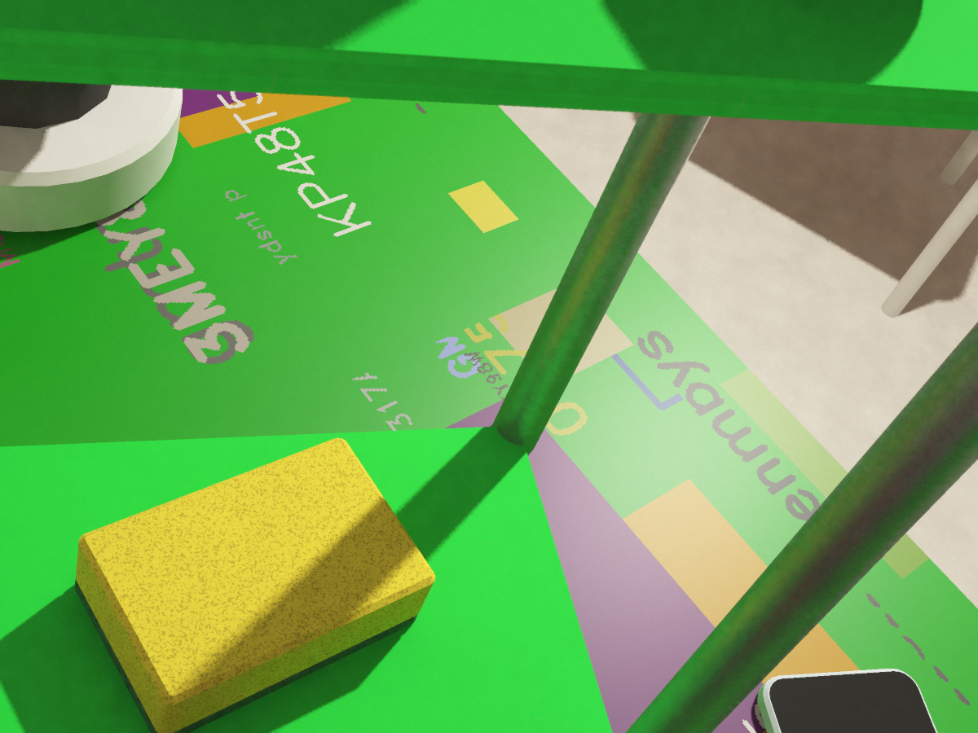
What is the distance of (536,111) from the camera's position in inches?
79.74

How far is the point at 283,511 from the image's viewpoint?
0.470 metres

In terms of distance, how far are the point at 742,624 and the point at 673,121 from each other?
15.8 centimetres

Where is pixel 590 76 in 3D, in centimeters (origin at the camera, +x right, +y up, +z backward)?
(1.5, 4.3, -19.8)

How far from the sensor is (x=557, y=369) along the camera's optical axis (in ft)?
1.713

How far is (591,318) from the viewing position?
0.499 meters

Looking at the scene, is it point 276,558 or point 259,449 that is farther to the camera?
point 259,449

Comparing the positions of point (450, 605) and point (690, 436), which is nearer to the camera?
point (450, 605)

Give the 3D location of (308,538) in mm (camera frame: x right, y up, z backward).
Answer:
(-63, -60, -466)

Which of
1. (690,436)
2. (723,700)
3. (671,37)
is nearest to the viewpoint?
(671,37)

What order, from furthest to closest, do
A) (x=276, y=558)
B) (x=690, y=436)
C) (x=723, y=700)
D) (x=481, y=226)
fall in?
1. (x=481, y=226)
2. (x=690, y=436)
3. (x=276, y=558)
4. (x=723, y=700)

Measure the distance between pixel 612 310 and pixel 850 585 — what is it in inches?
11.66

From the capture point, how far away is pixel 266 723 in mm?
455

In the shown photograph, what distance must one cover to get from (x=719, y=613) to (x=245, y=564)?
202mm

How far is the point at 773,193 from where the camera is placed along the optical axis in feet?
6.768

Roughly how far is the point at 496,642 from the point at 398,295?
178 mm

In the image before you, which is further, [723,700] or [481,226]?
[481,226]

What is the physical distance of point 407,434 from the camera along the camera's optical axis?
0.548 metres

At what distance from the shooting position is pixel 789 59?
0.697ft

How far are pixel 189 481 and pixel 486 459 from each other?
12.1 cm

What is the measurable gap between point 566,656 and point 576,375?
146 millimetres

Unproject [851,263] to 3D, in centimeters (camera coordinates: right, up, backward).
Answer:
(54.4, 15.5, -200.9)

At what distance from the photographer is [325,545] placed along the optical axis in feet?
1.528
